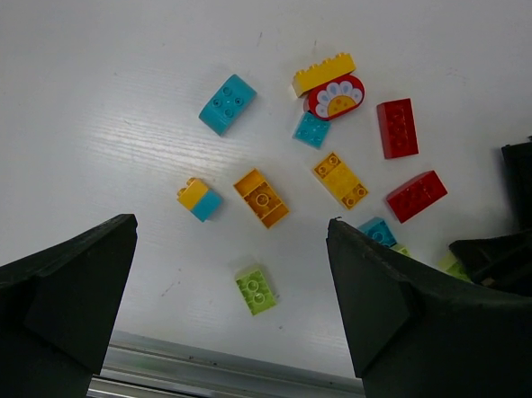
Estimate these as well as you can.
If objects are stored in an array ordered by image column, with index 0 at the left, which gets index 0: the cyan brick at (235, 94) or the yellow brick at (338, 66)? the cyan brick
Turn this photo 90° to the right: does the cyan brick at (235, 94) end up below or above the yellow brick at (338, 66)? above
